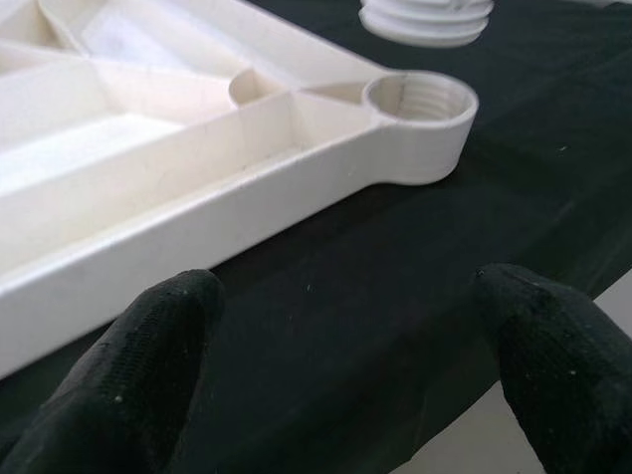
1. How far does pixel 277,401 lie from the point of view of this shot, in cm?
15.7 cm
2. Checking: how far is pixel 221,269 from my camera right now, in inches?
7.8 in
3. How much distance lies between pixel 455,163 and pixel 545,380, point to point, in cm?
18.9 cm
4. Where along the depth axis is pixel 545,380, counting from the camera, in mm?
71 mm
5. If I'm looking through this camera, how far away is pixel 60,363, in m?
0.161 m
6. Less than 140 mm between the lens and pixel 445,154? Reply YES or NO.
NO
